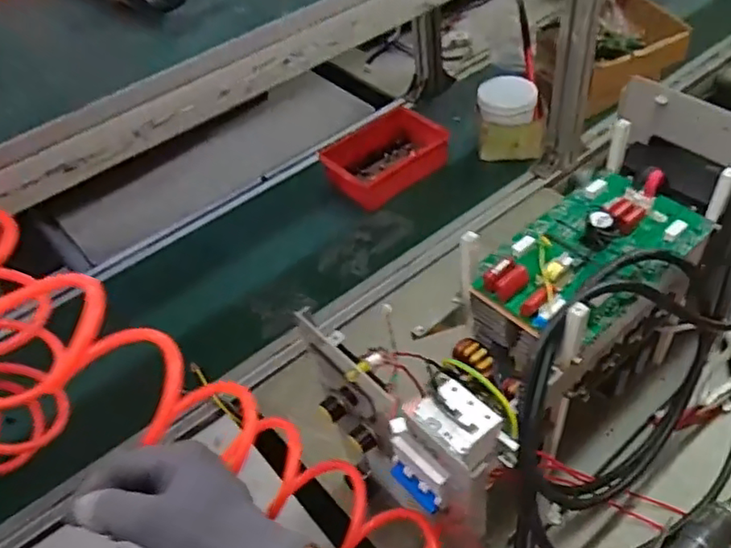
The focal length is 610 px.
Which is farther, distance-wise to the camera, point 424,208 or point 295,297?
point 424,208

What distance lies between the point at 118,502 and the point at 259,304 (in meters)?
0.57

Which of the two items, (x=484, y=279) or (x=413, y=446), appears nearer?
(x=413, y=446)

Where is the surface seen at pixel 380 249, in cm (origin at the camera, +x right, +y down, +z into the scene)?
(2.8, -3.5, 99.2)

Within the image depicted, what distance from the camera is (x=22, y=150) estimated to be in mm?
540

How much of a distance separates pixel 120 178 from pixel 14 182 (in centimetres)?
64.9

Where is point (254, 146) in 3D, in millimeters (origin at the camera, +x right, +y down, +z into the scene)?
(-237, -272, 1422)

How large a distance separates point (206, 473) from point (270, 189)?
0.82m

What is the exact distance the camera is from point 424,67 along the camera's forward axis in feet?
4.01

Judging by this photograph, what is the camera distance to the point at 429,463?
0.43 metres

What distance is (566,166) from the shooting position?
1.05 meters

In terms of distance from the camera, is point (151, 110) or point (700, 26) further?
point (700, 26)

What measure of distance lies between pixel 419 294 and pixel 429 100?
50.4 cm

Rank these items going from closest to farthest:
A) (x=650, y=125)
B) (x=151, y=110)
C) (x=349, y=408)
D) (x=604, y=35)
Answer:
(x=349, y=408)
(x=151, y=110)
(x=650, y=125)
(x=604, y=35)

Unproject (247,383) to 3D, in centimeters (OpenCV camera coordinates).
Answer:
(-15.4, 15.0, 81.9)

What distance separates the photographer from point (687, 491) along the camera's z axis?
627mm

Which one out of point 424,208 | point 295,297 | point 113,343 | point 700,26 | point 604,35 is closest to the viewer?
point 113,343

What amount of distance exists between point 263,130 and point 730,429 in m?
1.11

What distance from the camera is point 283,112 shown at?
56.67 inches

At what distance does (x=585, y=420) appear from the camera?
2.263 feet

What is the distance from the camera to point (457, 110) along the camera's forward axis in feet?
4.00

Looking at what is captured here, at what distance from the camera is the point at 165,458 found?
1.195 feet

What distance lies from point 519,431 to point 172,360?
259mm
